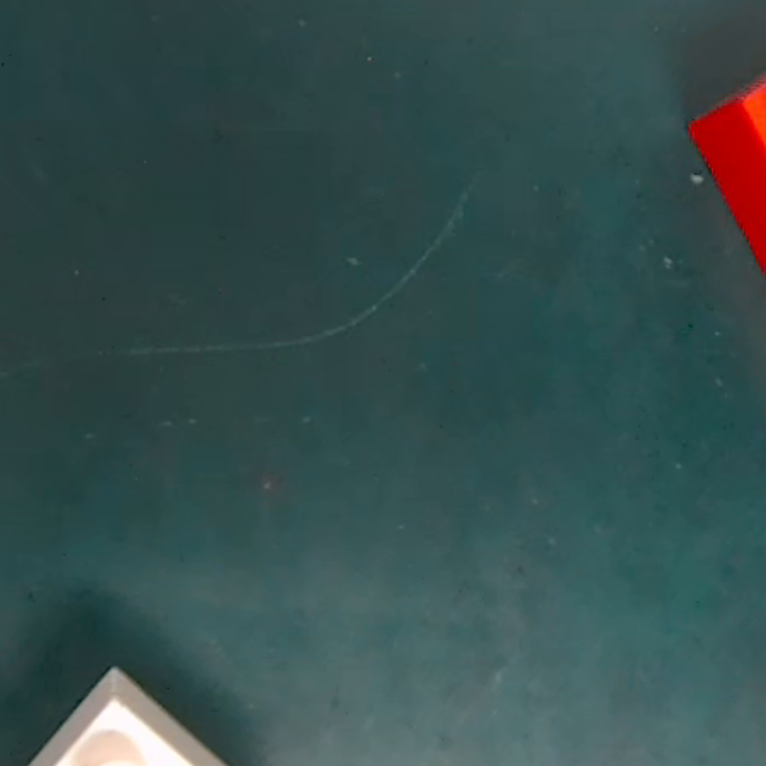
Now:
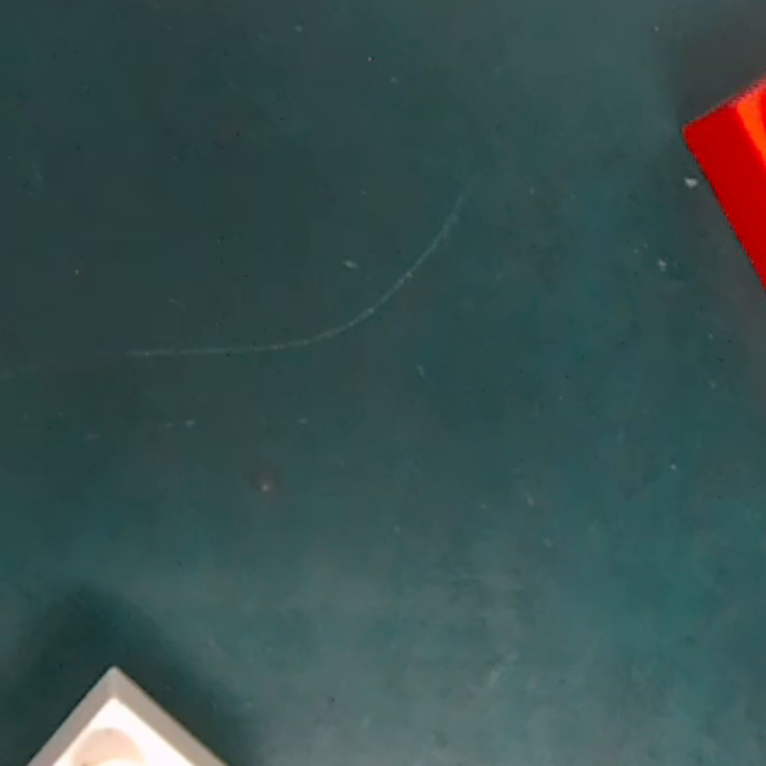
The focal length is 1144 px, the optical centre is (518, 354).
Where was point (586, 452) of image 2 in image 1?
[591, 452]
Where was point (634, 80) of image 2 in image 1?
[640, 76]
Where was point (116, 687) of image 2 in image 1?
[117, 688]
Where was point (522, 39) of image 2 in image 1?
[527, 35]
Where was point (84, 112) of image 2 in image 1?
[84, 108]
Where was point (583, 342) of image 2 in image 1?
[588, 340]
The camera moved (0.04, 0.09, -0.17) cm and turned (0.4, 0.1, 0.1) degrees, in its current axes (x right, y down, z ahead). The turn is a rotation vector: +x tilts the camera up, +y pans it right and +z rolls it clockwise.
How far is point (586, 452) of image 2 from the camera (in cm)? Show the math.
Match in image 1: (591, 452)
Lens distortion: small
Without the rotation = (591, 452) rotated by (-0.4, -0.1, -0.1) degrees = (589, 460)
Shift in y = 460 - 452 = 8 px, too small to triangulate
Depth by eye: about 18.8 cm
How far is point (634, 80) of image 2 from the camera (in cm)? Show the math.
Match in image 1: (640, 76)
Lens distortion: small, but non-square pixels can throw off triangulation
Depth by eye: about 19.4 cm
